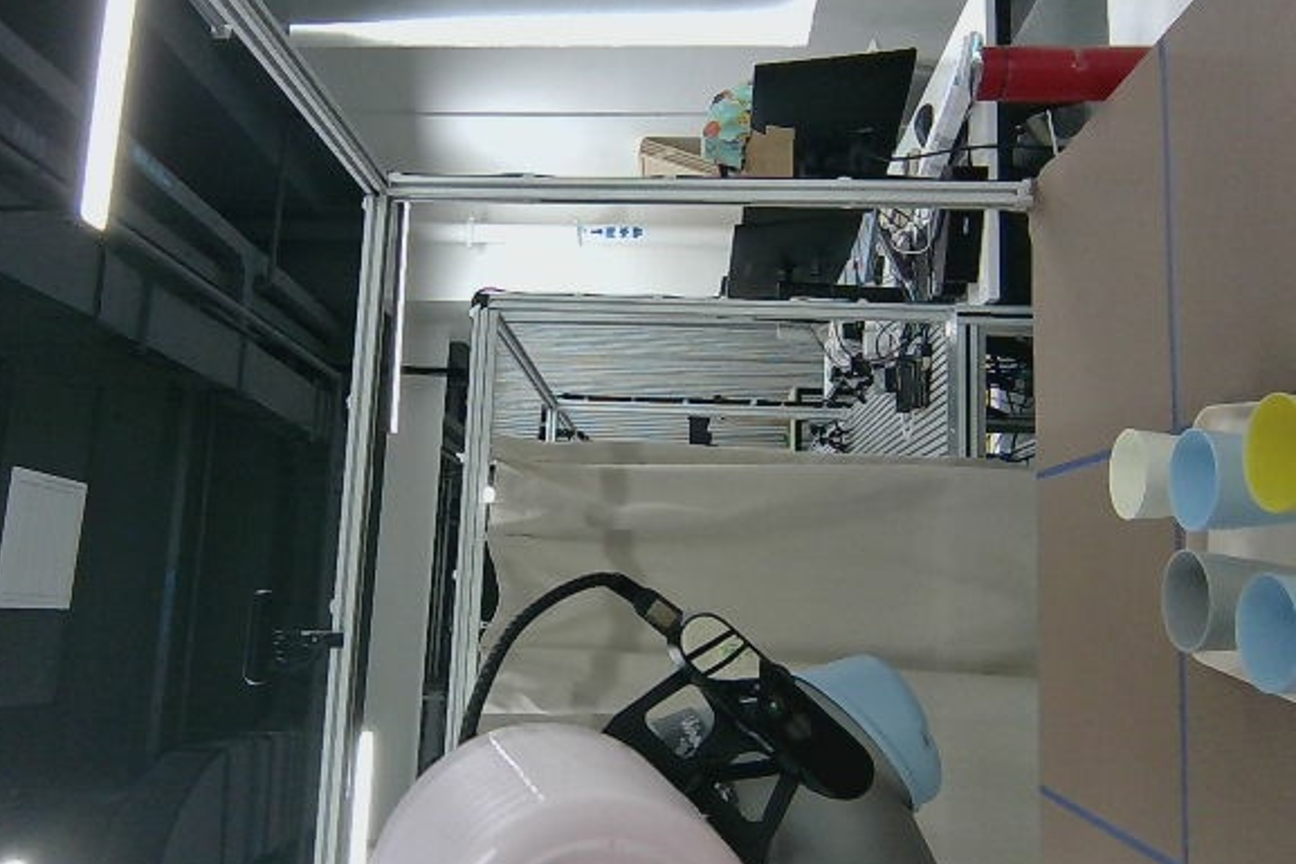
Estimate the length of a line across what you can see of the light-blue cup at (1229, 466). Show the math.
Actual size ≈ 6.5 cm
Edges: (1227, 433), (1234, 525)
Size in the image = √((1234 - 1227)² + (525 - 433)²) = 92 px
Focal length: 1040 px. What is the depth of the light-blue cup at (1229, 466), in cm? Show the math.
Distance = focal length × actual size / size in the image = 1040 × 6.5 / 92 = 73.5 cm
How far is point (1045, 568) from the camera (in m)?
1.313
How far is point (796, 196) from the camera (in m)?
1.428
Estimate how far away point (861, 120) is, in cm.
221.3
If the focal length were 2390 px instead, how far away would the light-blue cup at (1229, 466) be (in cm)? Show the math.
Distance = focal length × actual size / size in the image = 2390 × 6.5 / 92 = 168.9 cm
